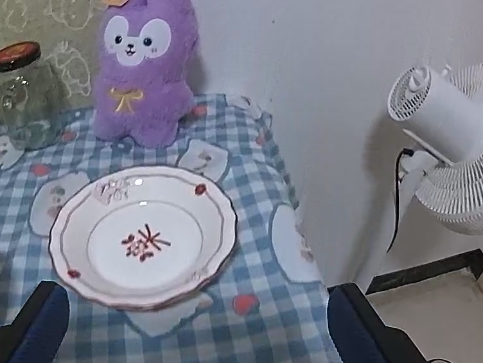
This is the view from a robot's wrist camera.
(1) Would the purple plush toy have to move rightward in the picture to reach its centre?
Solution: yes
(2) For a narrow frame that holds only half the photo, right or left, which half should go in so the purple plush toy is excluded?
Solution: right
